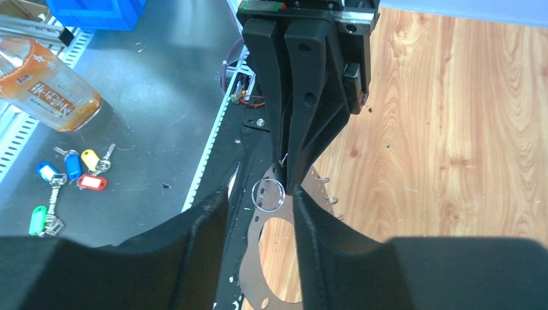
**Check the distance from my fingertips to the red tag. (Unit: inches) Leave out the unit.**
17.2

